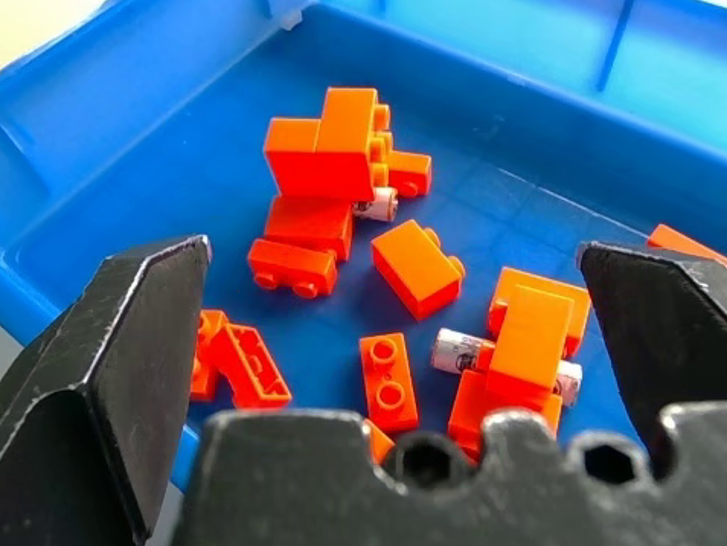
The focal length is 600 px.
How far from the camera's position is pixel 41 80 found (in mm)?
217

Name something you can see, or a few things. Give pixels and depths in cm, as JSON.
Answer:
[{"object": "battery", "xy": [461, 353], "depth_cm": 19.3}]

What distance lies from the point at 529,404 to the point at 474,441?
1.9 centimetres

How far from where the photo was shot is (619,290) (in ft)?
0.293

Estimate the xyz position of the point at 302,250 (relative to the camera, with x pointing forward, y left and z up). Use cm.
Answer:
(21.4, 2.2, 0.8)

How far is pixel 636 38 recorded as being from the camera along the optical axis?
225 mm

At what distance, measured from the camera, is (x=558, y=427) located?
0.189m

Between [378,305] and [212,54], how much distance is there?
0.152 metres

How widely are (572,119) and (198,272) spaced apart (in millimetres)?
205

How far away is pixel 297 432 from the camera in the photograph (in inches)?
2.08

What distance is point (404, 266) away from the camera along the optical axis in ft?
0.687

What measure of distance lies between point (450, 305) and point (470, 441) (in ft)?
0.167

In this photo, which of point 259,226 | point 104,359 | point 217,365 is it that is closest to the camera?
point 104,359

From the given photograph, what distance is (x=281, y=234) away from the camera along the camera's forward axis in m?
0.217

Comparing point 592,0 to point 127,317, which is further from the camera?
point 592,0

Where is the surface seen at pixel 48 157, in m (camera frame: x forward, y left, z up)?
(0.233, 0.125, 0.045)

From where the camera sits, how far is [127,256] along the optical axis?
0.255 ft

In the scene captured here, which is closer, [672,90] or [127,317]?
[127,317]
